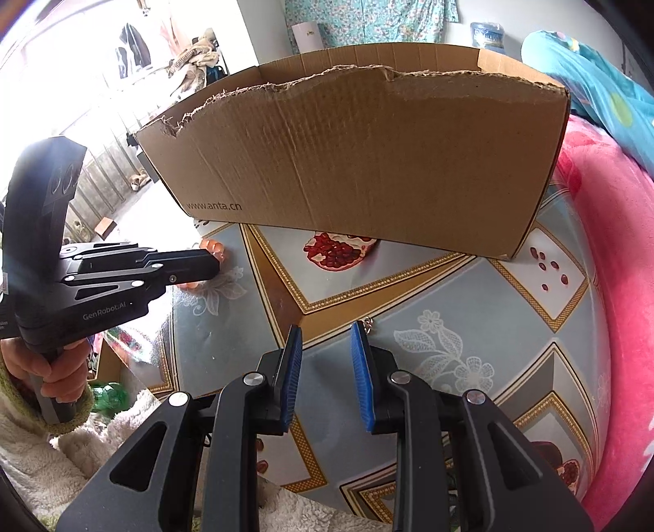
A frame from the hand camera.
Q1. In this image, which is closer: pixel (456, 419) or the box at (368, 156)?
1: the box at (368, 156)
2: pixel (456, 419)
A1. 2

Q2. What's the front-to-back distance from pixel (341, 428) to pixel (131, 143), relative to the camera?
1: 128 centimeters
2: 83 centimeters
A2. 1

Q3. Is it the case that pixel (406, 323) is closer to the camera than pixel (278, 401)?
1: Yes
2: No
A3. 2

Q4. Which is further off, pixel (428, 366) or pixel (469, 245)?
1: pixel (469, 245)
2: pixel (428, 366)
A4. 1

Q5. If you stretched a string from the box at (368, 156) straight to pixel (278, 401), how long would it be?
1: 5 centimeters
2: 11 centimeters
3: 3 centimeters
A5. 2

